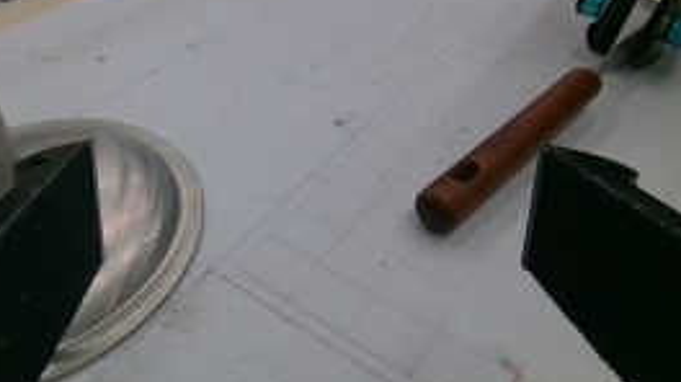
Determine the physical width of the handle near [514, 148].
1.7 centimeters
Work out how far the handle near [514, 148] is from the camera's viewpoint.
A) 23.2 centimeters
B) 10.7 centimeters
A
